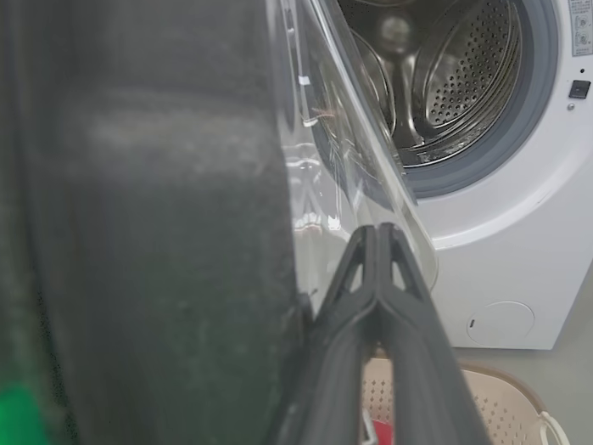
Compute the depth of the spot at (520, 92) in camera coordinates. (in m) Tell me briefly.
I'd say 0.482 m.
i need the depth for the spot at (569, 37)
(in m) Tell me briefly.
That's 0.427 m.
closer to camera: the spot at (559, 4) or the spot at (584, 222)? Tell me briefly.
The spot at (559, 4) is nearer the lens.
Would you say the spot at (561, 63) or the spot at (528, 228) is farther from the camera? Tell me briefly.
Probably the spot at (528, 228).
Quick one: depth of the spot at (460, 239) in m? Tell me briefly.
The depth is 0.579 m.
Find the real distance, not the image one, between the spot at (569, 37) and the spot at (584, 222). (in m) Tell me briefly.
Best guess: 0.259 m.
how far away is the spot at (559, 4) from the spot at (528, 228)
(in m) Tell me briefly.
I'd say 0.292 m.
